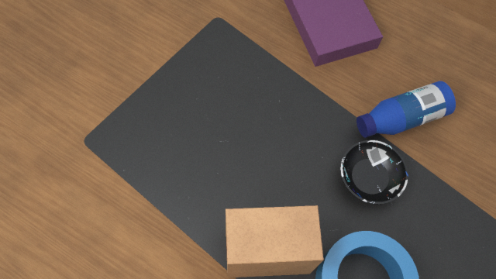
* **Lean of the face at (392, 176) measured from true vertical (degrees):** 54
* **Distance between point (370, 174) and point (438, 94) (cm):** 13.9
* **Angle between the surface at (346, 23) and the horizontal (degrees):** 0
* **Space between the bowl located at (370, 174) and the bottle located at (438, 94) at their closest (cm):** 0.6
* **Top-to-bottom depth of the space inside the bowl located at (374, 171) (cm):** 1.9
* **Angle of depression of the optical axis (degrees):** 67
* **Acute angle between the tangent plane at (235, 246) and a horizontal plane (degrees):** 0
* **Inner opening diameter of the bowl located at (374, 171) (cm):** 8.2
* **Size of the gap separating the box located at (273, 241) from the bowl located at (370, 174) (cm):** 6.7
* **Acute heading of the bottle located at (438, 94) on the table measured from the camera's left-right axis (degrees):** 21
